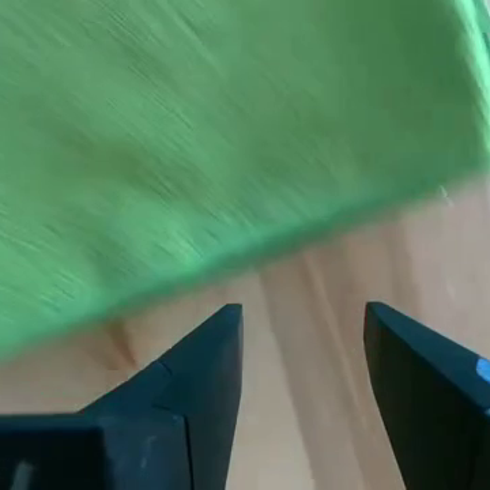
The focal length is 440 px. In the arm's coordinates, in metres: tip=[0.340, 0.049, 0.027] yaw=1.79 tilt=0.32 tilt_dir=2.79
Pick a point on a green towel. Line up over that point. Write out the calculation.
Green towel: at (87, 149)
Spot straight below the gripper: (274, 292)
Gap right in the image ≈ -0.057 m
Gap up in the image ≈ 0.044 m
Image right, in the arm's axes = (cos(yaw), sin(yaw)) = (cos(1.79), sin(1.79)) = (-0.217, 0.976)
Image up, in the arm's axes = (-sin(yaw), cos(yaw)) = (-0.976, -0.217)
Move = gap right × image right + gap up × image up = -0.057 × (-0.217, 0.976) + 0.044 × (-0.976, -0.217) = (-0.031, -0.065) m
Goal = tip + move = (0.340, 0.049) + (-0.031, -0.065) = (0.309, -0.016) m
Distance to move = √((-0.031)² + (-0.065)²) = 0.072 m
Already lined up (within 0.02 m)? 0.072 ≥ 0.02, so no
